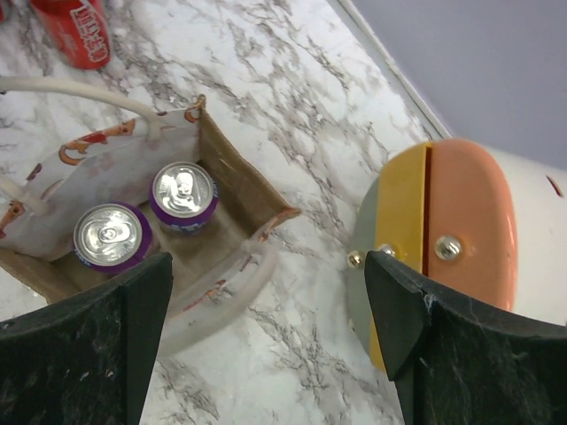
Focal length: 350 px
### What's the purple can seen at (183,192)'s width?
6.1 centimeters

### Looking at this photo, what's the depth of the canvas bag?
31.5 centimeters

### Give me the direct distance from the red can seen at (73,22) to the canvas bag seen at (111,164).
16.3 centimeters

